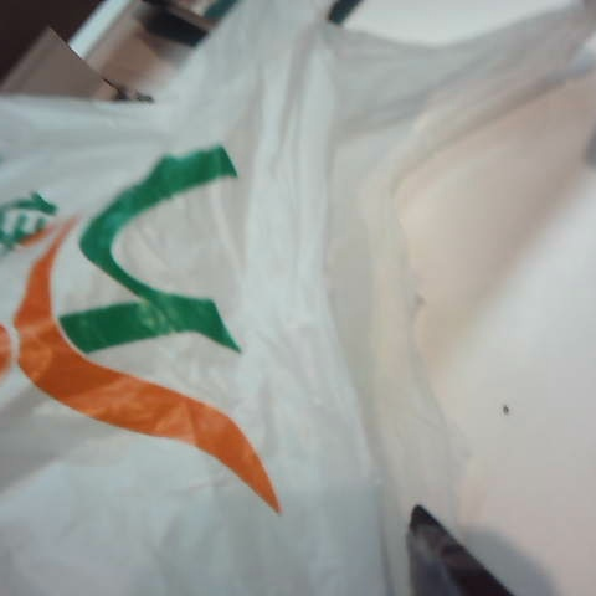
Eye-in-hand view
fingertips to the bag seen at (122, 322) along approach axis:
4 cm
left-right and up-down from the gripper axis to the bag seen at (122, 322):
left: 2 cm, up: 2 cm
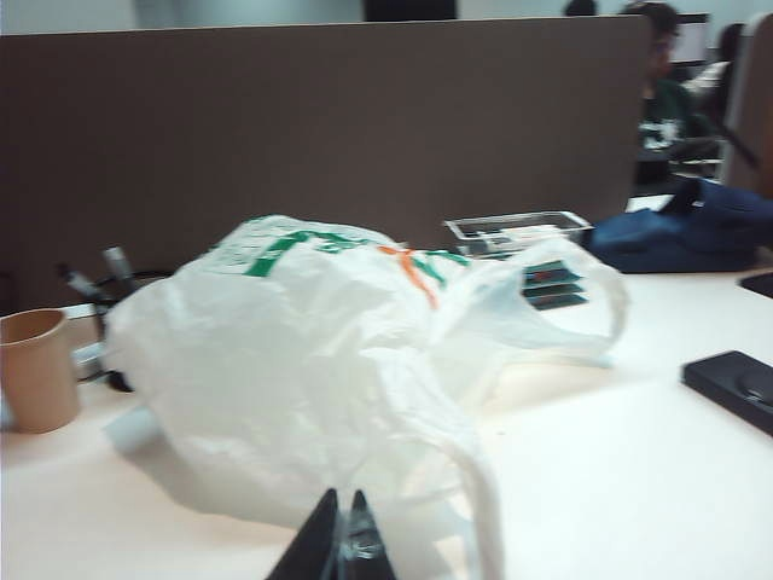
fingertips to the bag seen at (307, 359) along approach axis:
23 cm
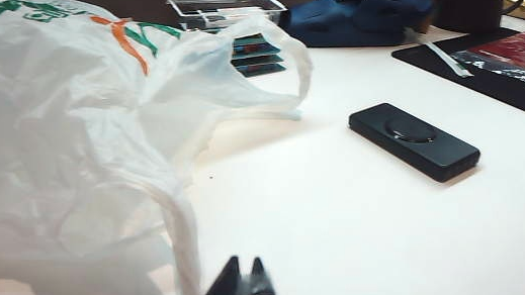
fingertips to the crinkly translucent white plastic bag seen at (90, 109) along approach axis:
19 cm
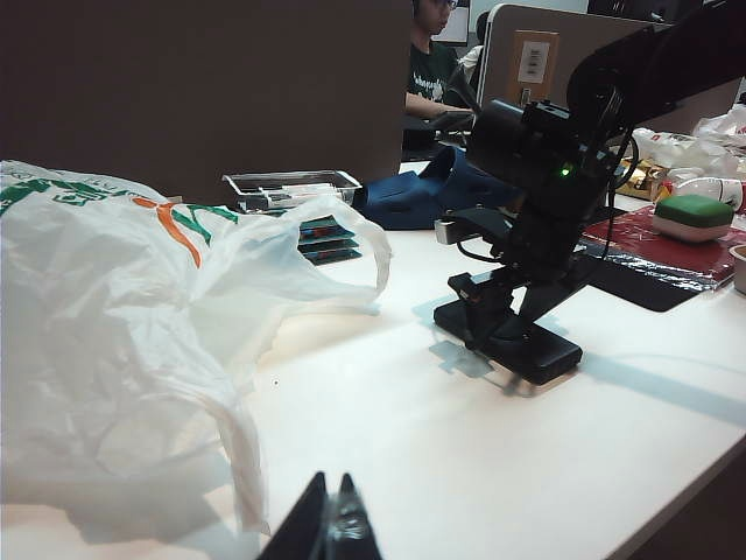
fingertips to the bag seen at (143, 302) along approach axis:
20 cm
